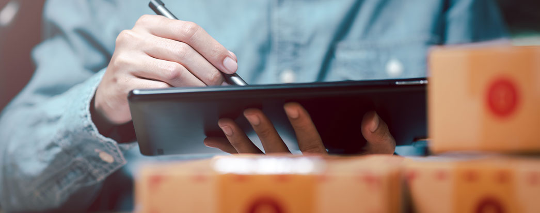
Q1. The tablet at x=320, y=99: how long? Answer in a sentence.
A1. The overall length of the tablet at x=320, y=99 works out to 0.240 m.

